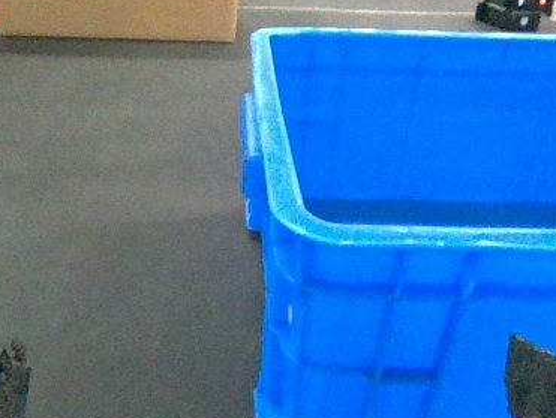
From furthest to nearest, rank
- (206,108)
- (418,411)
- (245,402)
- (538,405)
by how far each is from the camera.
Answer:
1. (206,108)
2. (245,402)
3. (418,411)
4. (538,405)

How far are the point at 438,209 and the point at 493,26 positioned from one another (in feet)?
3.244

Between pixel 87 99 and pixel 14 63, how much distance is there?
24.0cm

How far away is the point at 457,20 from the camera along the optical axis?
1465mm

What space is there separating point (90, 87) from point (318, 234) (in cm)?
76.1

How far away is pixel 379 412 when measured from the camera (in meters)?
0.295

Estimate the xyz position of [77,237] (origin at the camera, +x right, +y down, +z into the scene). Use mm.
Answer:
(-180, 25, 530)

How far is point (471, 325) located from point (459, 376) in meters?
0.031

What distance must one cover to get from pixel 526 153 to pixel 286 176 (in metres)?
0.373

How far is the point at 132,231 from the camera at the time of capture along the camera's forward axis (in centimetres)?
54.3

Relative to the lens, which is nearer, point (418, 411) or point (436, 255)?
point (436, 255)

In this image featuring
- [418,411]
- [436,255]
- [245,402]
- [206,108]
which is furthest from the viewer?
[206,108]

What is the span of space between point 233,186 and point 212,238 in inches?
4.31

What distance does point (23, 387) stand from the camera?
95 mm

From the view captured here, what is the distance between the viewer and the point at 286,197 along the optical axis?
0.262 m

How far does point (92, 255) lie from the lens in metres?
0.506

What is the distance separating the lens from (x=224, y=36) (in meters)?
1.166

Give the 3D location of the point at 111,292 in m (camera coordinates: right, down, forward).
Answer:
(-0.130, 0.065, 0.461)

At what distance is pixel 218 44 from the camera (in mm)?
1175

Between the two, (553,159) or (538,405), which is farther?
(553,159)

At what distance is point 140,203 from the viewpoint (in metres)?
0.592

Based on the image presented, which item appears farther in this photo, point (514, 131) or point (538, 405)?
point (514, 131)

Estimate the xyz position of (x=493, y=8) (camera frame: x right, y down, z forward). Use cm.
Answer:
(47.8, -44.8, 141.8)
